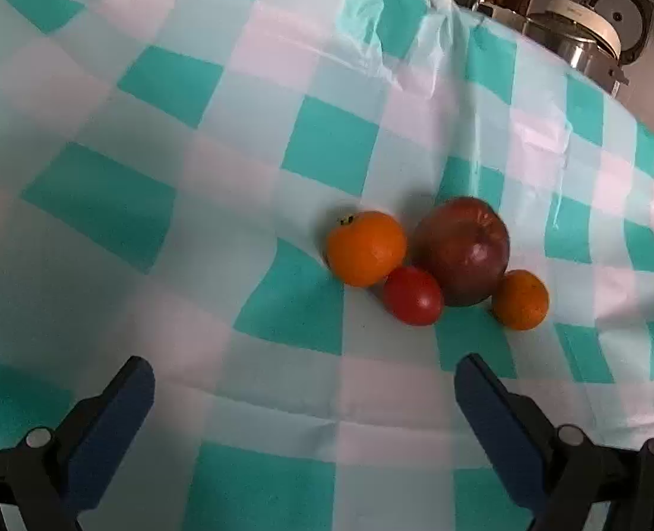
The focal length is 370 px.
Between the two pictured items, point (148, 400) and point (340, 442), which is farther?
point (340, 442)

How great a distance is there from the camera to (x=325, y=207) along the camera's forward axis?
0.751 ft

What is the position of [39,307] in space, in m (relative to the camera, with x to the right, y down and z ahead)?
(-0.096, 0.015, 0.095)

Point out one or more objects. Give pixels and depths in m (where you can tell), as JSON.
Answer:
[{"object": "white lid", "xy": [594, 20]}, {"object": "dark red apple", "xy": [463, 249], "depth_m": 0.198}, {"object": "red tomato", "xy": [413, 294], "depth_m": 0.194}, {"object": "checked tablecloth", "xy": [247, 198], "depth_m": 0.199}, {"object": "small orange", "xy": [521, 298], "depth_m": 0.208}, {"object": "large orange", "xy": [365, 248], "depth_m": 0.196}]

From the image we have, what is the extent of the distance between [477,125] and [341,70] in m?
0.105

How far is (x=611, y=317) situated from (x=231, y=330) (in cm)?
30.5

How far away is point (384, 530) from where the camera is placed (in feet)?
0.394

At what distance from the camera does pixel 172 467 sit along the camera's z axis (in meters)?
0.118

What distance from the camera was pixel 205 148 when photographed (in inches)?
7.66

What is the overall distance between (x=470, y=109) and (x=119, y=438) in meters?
0.272

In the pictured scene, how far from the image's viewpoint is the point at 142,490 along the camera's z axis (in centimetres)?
10.7

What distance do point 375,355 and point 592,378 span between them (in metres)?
0.175

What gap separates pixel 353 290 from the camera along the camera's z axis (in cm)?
21.4

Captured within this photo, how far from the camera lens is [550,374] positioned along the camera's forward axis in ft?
0.666

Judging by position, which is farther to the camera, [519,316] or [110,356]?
[519,316]

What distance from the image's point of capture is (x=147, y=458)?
0.117 meters

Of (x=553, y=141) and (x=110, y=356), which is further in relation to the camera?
(x=553, y=141)

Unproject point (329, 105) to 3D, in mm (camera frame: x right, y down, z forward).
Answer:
(3, -107, 231)
